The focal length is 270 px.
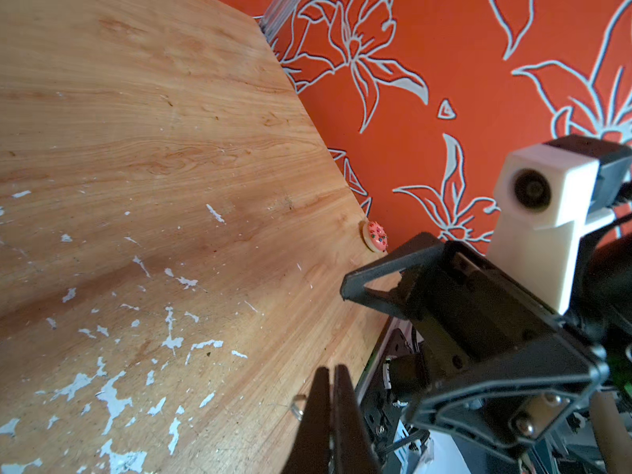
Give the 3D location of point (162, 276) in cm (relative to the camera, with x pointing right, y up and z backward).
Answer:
(-14.8, -3.5, -26.9)

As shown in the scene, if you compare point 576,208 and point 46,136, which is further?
point 46,136

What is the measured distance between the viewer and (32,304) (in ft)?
0.66

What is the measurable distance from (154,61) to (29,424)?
1.259ft

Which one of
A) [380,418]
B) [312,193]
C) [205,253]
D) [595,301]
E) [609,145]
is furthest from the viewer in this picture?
[312,193]

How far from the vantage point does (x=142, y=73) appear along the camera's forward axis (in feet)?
1.13

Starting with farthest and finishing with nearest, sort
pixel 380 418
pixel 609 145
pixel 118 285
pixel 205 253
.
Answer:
pixel 380 418 > pixel 205 253 > pixel 118 285 > pixel 609 145

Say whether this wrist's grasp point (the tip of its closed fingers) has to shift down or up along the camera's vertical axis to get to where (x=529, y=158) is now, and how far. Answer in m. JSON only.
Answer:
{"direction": "up", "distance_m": 0.083}

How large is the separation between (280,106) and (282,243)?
1.021 feet

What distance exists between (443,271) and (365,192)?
1.756 feet

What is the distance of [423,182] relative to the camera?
627 mm

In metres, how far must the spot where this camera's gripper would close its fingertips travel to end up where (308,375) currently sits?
0.27

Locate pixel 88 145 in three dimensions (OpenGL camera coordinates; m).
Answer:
(-0.221, 0.084, -0.268)

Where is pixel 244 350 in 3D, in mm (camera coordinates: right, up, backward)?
(-77, -114, -296)

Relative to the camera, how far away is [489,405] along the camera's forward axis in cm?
13.7

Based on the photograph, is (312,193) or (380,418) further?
(312,193)

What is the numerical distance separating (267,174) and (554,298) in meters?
0.39

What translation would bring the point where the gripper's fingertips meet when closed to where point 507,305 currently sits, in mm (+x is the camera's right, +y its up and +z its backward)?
(105, 11, -51)

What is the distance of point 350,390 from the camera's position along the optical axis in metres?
0.08

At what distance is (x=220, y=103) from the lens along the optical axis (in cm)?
42.9

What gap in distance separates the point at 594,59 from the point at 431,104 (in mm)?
268

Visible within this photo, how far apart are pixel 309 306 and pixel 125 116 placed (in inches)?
12.32

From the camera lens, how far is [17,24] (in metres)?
0.27

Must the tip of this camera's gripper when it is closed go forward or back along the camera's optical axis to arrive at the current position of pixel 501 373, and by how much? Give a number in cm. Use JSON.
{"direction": "forward", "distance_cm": 1.8}

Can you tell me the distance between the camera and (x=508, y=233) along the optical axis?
15.6 cm

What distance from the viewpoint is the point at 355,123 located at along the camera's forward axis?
0.67 meters

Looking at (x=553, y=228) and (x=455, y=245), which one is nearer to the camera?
(x=553, y=228)
